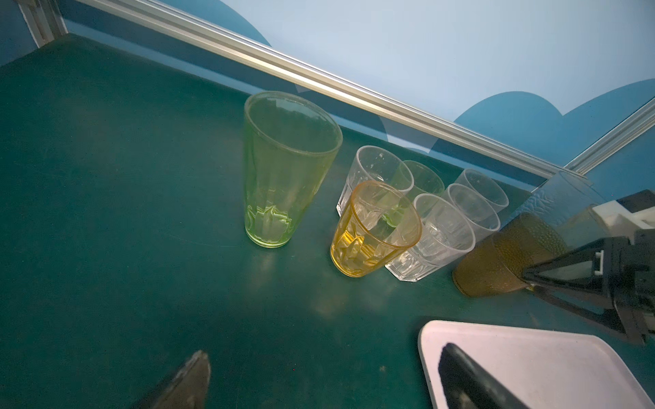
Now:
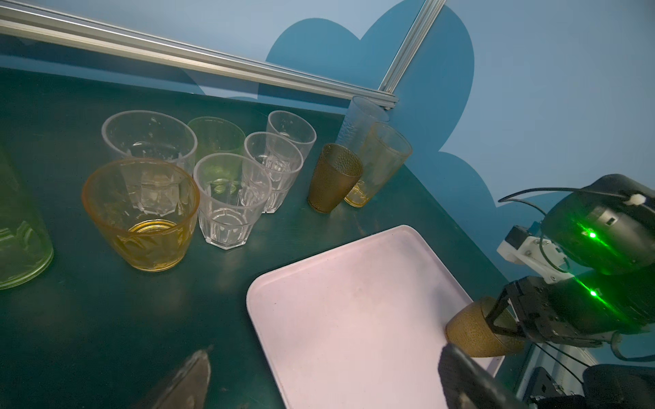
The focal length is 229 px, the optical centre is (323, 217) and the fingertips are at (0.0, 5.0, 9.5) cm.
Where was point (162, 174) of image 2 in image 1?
[386, 200]
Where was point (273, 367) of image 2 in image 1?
out of view
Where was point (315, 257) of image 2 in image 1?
[483, 326]
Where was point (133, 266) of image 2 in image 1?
[334, 262]
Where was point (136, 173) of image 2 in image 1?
[367, 193]
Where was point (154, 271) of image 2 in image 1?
[344, 273]
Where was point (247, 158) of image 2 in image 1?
[451, 205]
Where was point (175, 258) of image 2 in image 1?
[364, 271]
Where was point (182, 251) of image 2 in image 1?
[374, 268]
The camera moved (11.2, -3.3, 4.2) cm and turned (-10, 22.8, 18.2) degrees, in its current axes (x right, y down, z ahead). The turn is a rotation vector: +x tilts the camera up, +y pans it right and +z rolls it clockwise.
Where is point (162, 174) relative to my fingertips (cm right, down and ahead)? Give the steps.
In image 1: (386, 200)
Lens distortion: small
Corrected for the turn = (386, 200) rotated by (10, -22.8, -18.2) degrees = (280, 155)
Parallax in x = 280 − 162 = 118 px
Pixels from centre = 280 − 323 = -43 px
Depth = (focal length × move right − pixels from centre × move ahead) ÷ parallax = (229 × 11.2 − (-43) × 4.2) ÷ 118 = (2564.8 − (-180.6)) ÷ 118 = 2745.4 ÷ 118 = 23.3 cm
Right of the camera ≈ -16.4 cm
Down from the camera ≈ -4.2 cm
Offset = (right, down, depth) − fingertips = (-16.4, -4.2, 23.3) − (0.0, 5.0, 9.5) = (-16.4, -9.2, 13.8) cm
Between the fingers? no
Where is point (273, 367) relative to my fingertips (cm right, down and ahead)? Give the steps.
In image 1: out of view, so can't triangulate
Depth ≈ 24.1 cm
Right of the camera ≈ -5.3 cm
Down from the camera ≈ 14.7 cm
Offset = (right, down, depth) − fingertips = (-5.3, 14.7, 24.1) − (0.0, 5.0, 9.5) = (-5.3, 9.7, 14.6) cm
Between the fingers? no
